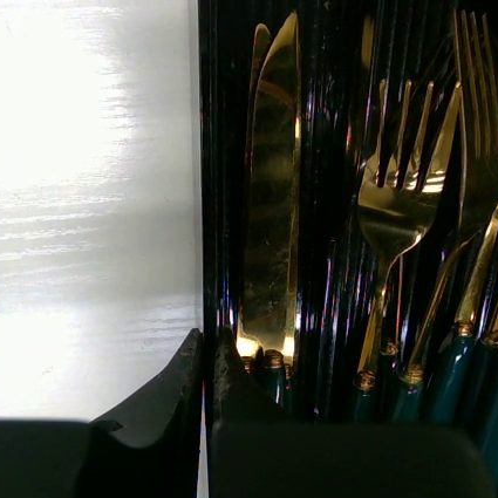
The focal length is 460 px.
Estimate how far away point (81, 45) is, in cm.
13.7
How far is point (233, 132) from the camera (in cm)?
14.6
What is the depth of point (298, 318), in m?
0.164
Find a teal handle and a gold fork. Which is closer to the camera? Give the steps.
Teal handle: at (447, 381), depth ~ 16.7 cm
Gold fork: at (397, 204), depth ~ 14.5 cm
Depths: 14.5 < 16.7
Closer to the camera: gold fork
